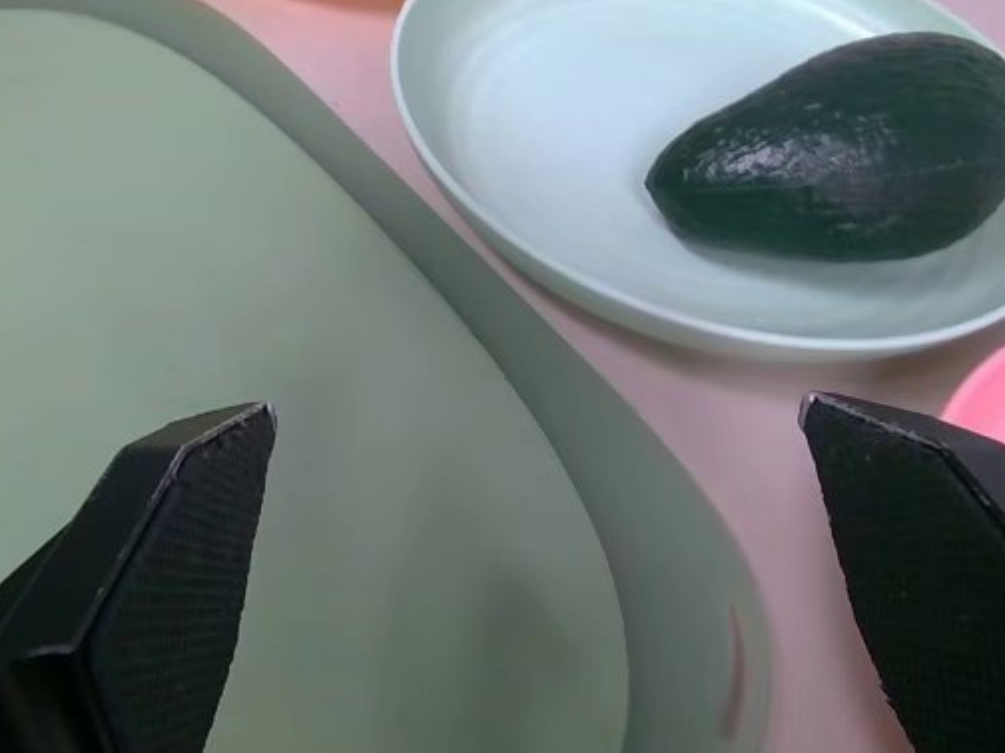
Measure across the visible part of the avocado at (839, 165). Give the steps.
Actual size ≈ 5.6 cm
Endpoints: (839, 46), (839, 259)
Apparent size = 259 - 46 = 213 px
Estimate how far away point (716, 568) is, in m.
0.152
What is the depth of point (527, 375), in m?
0.176
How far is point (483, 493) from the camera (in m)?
0.157
